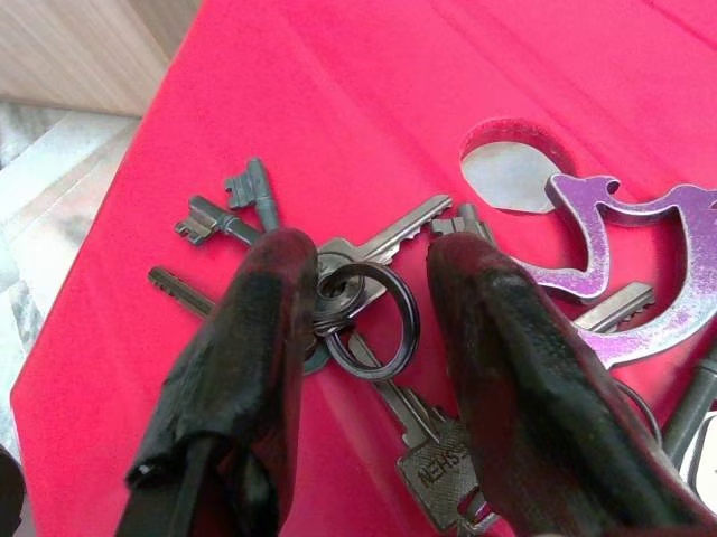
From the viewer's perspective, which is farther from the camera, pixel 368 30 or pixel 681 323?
pixel 368 30

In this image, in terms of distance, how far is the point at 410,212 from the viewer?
4.74 inches

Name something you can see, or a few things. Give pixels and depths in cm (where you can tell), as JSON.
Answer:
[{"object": "purple clip", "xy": [633, 280], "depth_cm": 10.5}, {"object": "key ring", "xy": [376, 318]}]

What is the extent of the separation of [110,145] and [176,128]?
0.732 meters

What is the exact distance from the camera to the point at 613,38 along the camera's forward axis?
0.442 ft

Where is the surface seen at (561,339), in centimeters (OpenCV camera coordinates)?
(2.8, 1.1, 6.2)

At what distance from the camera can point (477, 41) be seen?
0.145 meters

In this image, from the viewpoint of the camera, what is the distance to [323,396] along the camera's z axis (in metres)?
0.109

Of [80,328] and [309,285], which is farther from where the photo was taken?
[80,328]

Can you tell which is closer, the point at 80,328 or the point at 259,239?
the point at 259,239

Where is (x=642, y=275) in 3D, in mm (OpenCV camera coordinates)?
(67, 4, 106)

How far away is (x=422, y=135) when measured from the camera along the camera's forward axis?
13.6 cm

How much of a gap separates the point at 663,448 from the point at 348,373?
65 millimetres

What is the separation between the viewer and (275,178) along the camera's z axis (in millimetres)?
140

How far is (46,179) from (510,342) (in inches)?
36.18

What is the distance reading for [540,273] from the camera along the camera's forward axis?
4.02 inches

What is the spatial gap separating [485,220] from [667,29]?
81 mm

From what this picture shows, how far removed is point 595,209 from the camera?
10.8cm
